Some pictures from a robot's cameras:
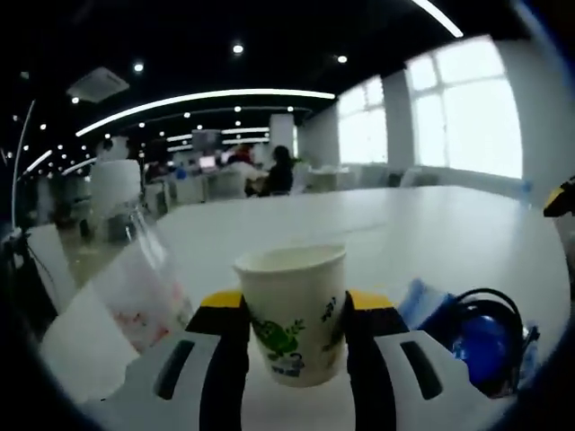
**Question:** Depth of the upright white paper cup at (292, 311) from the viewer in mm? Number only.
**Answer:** 74

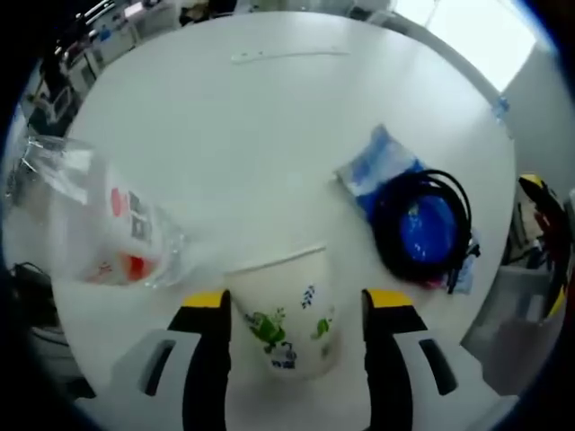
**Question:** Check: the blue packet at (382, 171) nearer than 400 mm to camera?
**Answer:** Yes.

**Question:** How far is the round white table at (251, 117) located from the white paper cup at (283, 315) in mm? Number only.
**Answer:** 210

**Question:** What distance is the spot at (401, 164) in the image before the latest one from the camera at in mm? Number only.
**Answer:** 2707

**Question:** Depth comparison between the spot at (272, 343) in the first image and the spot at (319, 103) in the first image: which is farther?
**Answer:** spot at (319, 103) in the first image

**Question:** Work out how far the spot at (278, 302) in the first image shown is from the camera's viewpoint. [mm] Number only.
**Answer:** 75

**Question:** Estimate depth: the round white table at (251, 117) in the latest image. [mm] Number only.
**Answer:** 207

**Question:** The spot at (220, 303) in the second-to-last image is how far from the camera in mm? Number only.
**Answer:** 83

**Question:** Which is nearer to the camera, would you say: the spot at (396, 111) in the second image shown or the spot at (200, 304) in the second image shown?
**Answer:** spot at (200, 304) in the second image shown

